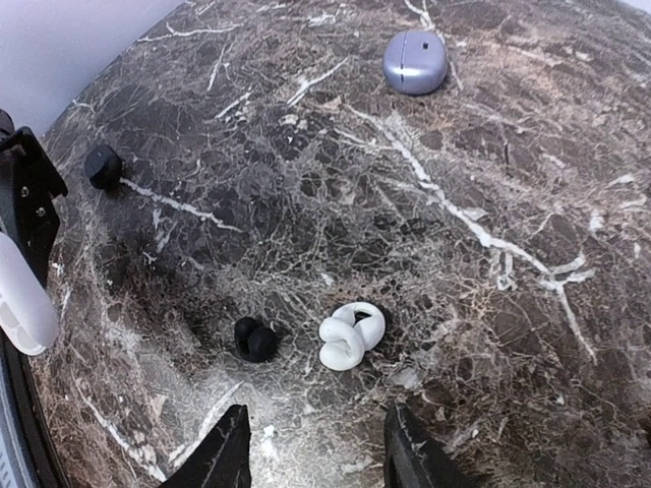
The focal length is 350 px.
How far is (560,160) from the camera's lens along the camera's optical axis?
175mm

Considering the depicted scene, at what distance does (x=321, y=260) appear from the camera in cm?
19.8

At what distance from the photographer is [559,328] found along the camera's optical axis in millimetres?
140

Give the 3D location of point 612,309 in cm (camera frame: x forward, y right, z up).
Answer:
(13.2, 15.3, -3.3)

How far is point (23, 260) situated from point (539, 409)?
25.0cm

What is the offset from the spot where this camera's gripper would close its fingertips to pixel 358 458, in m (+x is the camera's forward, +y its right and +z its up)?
(0.051, 0.020, -0.050)

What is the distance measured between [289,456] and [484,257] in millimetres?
144

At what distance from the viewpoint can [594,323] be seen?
0.134 meters

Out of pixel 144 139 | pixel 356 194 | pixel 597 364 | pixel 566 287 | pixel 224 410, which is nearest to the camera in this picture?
pixel 597 364

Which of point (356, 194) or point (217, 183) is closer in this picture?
point (356, 194)

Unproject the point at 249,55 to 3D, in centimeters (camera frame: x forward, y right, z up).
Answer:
(32.8, -7.0, 20.1)

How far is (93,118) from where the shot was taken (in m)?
0.408

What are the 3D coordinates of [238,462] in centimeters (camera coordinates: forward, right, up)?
(8.0, -2.1, -5.9)

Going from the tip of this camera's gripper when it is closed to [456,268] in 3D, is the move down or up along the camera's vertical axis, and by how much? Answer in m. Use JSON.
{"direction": "up", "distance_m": 0.039}

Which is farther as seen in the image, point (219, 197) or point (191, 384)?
point (219, 197)

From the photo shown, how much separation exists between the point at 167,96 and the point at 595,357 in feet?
1.442

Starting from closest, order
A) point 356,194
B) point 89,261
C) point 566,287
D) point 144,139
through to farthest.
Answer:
point 566,287 < point 356,194 < point 89,261 < point 144,139

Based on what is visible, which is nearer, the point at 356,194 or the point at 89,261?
the point at 356,194

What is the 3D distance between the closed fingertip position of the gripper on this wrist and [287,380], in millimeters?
83

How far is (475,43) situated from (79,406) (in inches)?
17.04

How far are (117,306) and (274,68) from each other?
0.250 meters

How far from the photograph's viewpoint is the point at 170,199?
0.864 feet

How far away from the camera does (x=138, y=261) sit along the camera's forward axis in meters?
0.245

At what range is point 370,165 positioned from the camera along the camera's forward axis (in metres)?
0.216

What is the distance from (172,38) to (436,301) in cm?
52.2

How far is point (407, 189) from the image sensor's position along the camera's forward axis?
200 mm

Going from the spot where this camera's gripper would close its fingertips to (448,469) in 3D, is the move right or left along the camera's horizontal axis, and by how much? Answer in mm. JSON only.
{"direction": "right", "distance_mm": 28}
